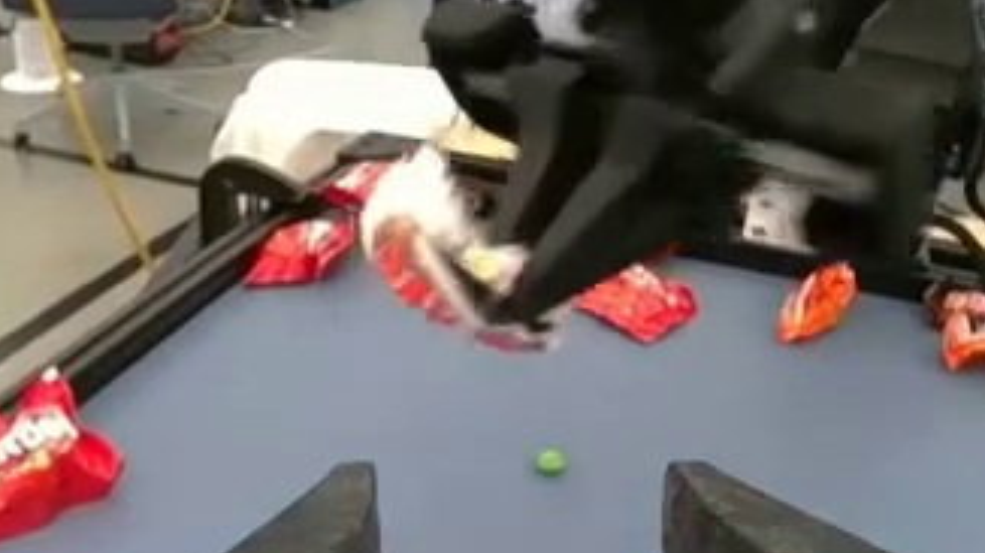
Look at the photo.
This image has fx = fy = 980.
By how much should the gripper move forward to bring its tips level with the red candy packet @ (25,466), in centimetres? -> Around 25.5 centimetres
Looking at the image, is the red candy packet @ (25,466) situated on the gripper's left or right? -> Left
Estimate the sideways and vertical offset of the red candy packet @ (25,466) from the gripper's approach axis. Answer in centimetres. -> Left: 17.5 centimetres / down: 12.1 centimetres
